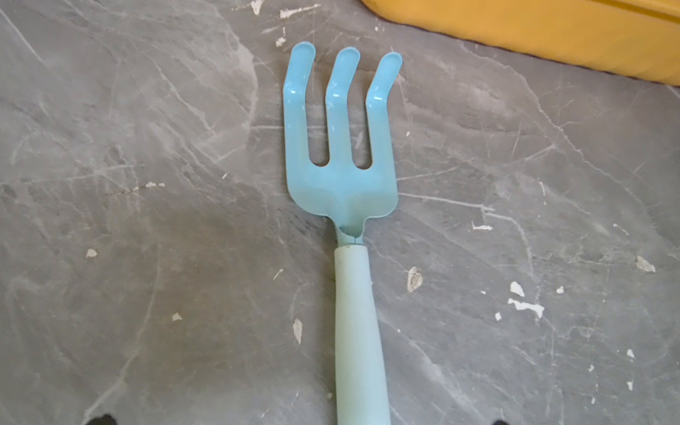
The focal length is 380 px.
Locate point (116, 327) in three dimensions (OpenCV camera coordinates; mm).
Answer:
(-104, 50, 160)

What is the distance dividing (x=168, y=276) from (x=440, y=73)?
210 millimetres

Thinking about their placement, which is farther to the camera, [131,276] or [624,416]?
[624,416]

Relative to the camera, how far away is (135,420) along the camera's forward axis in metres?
0.153

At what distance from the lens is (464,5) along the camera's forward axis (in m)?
0.235

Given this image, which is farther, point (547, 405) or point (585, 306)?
point (585, 306)

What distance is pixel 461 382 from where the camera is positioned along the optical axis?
0.209m

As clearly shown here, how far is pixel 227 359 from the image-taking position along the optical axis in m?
0.173

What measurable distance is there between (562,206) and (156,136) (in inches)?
10.02

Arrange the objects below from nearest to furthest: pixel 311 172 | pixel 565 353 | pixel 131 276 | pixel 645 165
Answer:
pixel 131 276 → pixel 311 172 → pixel 565 353 → pixel 645 165

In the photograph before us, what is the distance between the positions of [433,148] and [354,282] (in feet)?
0.343

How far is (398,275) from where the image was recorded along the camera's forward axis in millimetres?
215

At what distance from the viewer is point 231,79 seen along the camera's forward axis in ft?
0.707

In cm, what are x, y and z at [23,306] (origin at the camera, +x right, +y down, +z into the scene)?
(-14.2, 4.0, 15.0)

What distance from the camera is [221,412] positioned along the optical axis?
6.50 inches

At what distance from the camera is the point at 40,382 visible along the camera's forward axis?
144mm

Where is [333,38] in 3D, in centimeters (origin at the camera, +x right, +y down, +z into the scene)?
(-0.6, -10.4, 24.7)

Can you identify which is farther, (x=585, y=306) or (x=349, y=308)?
(x=585, y=306)

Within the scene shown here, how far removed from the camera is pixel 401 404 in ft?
0.639

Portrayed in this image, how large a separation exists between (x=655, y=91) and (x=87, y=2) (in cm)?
40.6

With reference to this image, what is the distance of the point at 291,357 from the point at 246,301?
3.4 centimetres

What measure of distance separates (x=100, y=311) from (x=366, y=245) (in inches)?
5.44

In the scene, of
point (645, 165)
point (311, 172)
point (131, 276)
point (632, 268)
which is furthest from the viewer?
point (645, 165)
